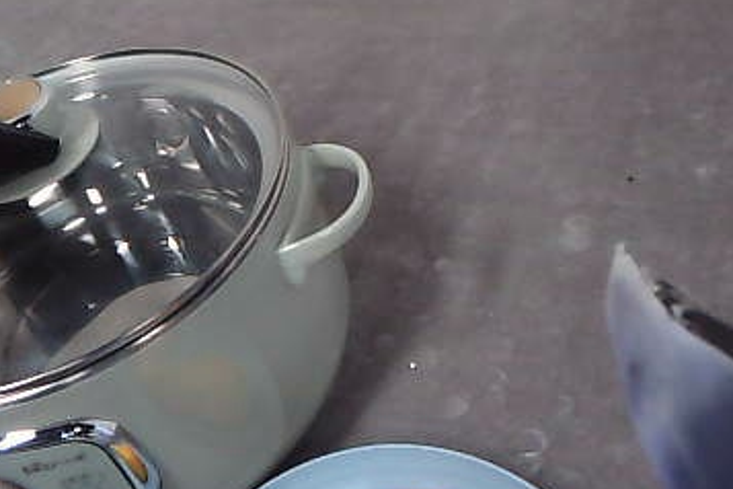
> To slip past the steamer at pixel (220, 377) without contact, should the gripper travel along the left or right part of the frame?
right
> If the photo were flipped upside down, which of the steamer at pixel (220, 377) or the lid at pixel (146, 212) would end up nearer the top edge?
the steamer
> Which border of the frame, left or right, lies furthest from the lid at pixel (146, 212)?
right
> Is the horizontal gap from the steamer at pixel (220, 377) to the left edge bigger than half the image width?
no
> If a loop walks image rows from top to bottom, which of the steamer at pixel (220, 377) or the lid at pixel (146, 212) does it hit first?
the lid
